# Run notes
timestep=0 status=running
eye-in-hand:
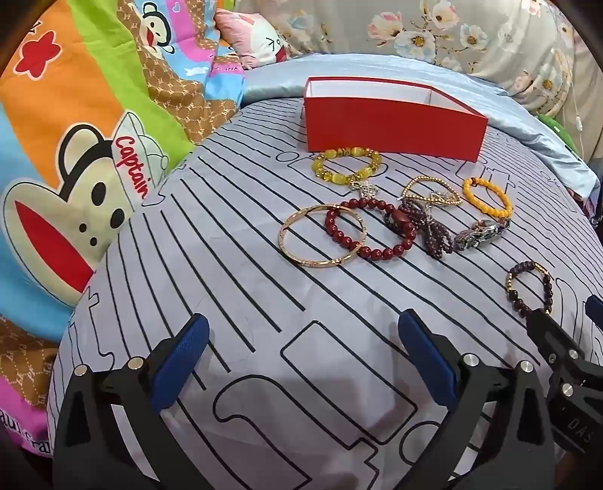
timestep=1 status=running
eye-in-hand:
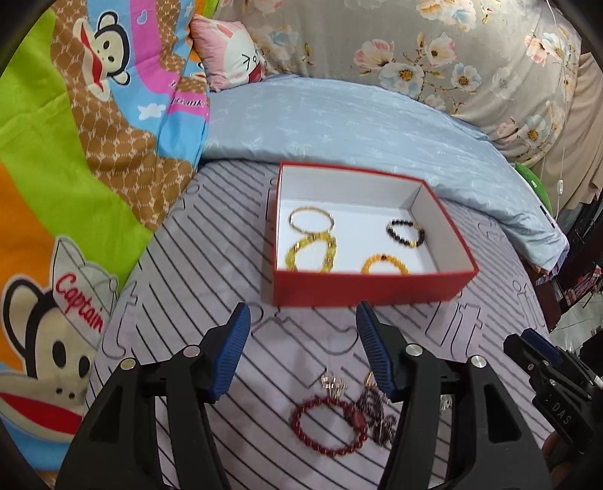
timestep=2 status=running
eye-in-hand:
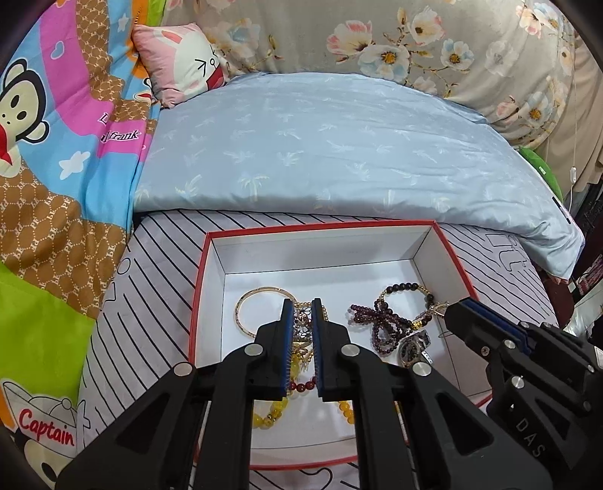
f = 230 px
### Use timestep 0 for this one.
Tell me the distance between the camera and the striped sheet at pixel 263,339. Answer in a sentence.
The distance from the camera to the striped sheet at pixel 263,339 is 120 millimetres.

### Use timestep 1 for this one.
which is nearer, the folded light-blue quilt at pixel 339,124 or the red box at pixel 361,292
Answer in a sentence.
Measured from the camera, the closer of the folded light-blue quilt at pixel 339,124 and the red box at pixel 361,292 is the red box.

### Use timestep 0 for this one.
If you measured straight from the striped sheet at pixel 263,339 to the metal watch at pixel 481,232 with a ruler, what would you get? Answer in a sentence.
The segment joining the striped sheet at pixel 263,339 and the metal watch at pixel 481,232 has a length of 179 millimetres.

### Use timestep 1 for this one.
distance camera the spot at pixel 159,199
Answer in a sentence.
The spot at pixel 159,199 is at a depth of 334 millimetres.

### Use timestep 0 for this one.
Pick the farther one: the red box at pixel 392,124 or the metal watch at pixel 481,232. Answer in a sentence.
Of the two, the red box at pixel 392,124 and the metal watch at pixel 481,232, the farther is the red box.

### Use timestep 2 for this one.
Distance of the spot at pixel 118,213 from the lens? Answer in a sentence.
The spot at pixel 118,213 is at a depth of 251 millimetres.

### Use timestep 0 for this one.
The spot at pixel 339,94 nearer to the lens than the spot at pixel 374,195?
No

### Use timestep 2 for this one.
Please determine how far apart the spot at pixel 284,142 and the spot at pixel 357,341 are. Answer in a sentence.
Going straight from the spot at pixel 284,142 to the spot at pixel 357,341 covers 319 millimetres.

